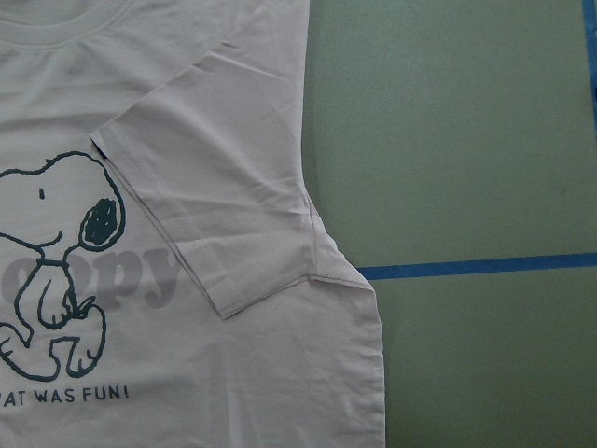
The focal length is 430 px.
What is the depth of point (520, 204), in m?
0.326
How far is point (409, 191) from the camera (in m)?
0.328
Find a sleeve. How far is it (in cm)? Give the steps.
Location: (206, 149)
Edge pixels: (197, 62), (250, 303)
Size in pixels = √((250 − 197)² + (303 − 62)²) = 247 px
Physical size ≈ 19.2 cm
Distance = focal length × physical size / size in pixels = 430 × 19.2 / 247 = 33.4 cm
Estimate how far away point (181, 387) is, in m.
0.317
